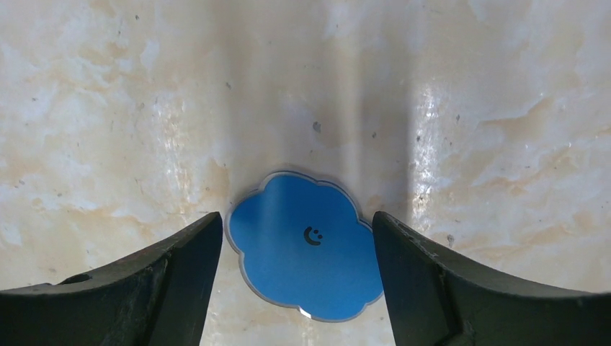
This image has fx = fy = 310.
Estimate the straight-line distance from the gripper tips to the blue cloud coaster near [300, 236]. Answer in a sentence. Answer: The gap between the jaw tips and the blue cloud coaster is about 0.6 inches.
